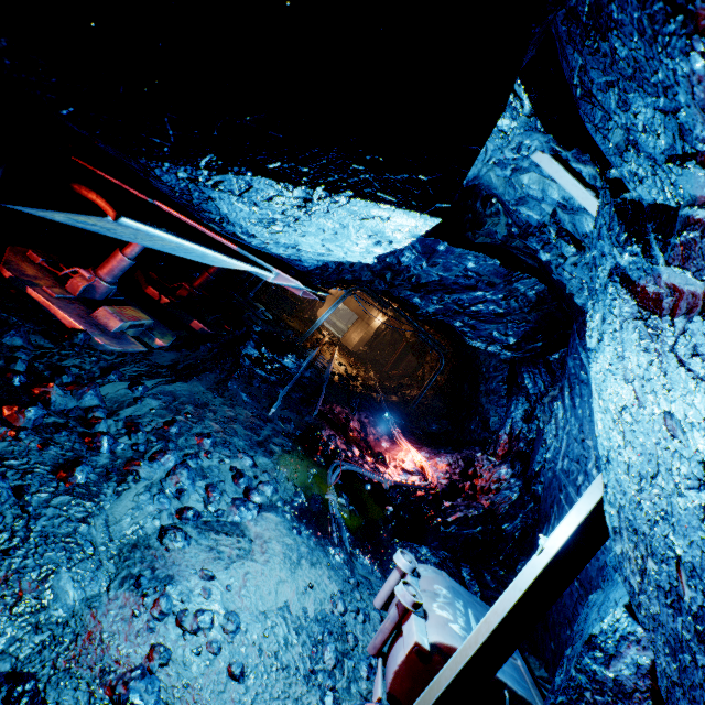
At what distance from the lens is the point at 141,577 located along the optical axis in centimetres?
246

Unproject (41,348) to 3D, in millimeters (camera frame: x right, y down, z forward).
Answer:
(-3240, -40, 3670)

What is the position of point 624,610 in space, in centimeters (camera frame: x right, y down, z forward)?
(168, 160, 219)

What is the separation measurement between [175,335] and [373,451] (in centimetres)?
535

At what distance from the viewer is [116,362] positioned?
436 cm

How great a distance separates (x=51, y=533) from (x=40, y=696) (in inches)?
34.2

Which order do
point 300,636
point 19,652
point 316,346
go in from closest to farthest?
point 19,652, point 300,636, point 316,346

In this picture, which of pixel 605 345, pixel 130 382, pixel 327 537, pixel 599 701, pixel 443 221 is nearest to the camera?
pixel 605 345

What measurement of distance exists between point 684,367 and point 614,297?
0.43 m

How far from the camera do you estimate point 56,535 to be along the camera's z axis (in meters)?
2.26

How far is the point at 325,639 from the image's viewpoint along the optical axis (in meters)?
3.07

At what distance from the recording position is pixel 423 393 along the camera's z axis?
1458 centimetres

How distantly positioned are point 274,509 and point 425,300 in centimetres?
406

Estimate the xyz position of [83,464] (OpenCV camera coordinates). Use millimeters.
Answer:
(-2067, 858, 2705)

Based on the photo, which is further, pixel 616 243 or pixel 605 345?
pixel 605 345

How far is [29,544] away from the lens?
2.11m

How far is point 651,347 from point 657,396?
0.51 ft

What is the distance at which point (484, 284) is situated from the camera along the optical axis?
5.57 meters

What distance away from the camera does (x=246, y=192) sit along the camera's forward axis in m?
1.13

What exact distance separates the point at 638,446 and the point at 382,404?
11.8 m

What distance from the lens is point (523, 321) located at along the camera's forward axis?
5.67 meters

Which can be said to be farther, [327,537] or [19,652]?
[327,537]

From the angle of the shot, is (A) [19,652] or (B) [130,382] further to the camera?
(B) [130,382]
